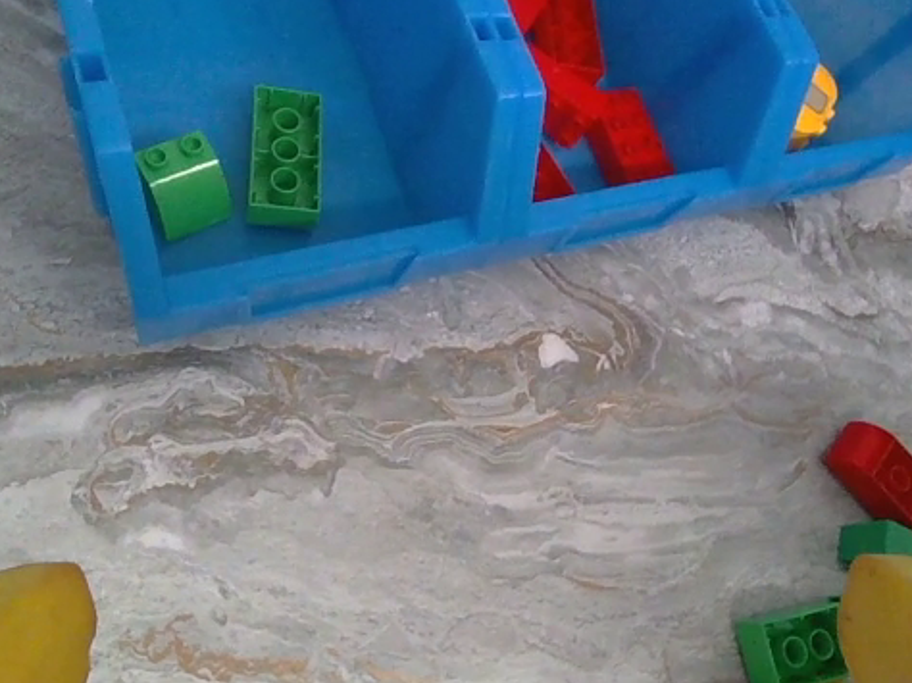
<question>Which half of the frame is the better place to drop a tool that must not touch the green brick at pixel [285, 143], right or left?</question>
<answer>right</answer>
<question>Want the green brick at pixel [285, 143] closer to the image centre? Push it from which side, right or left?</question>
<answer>left</answer>
